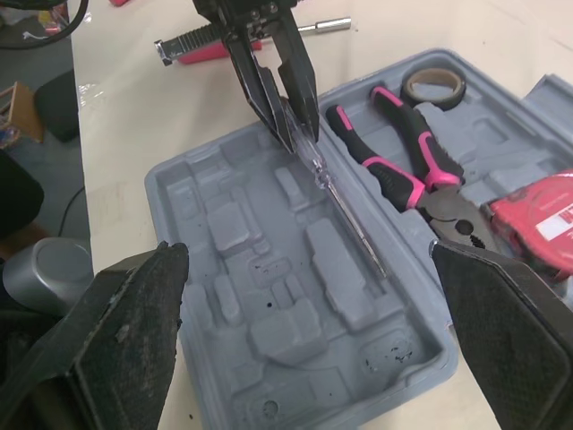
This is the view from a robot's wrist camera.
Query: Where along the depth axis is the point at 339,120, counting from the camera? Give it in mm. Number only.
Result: 240
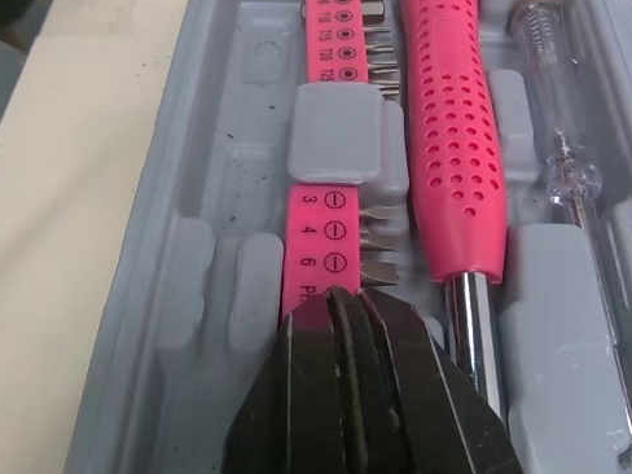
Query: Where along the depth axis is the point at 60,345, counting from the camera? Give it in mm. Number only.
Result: 119
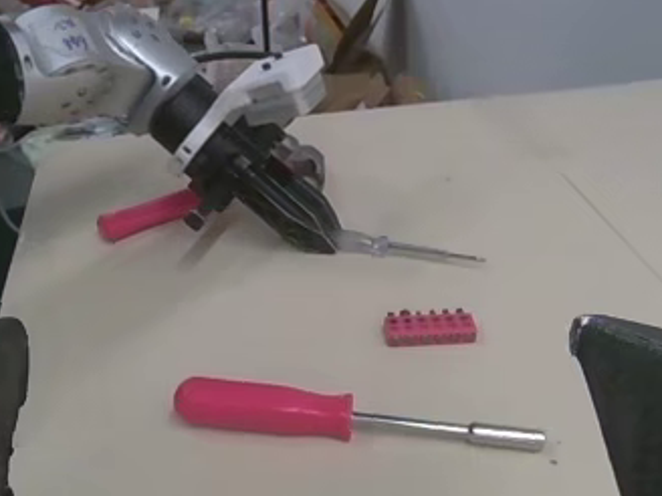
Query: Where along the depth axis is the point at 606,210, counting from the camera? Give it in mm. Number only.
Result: 561
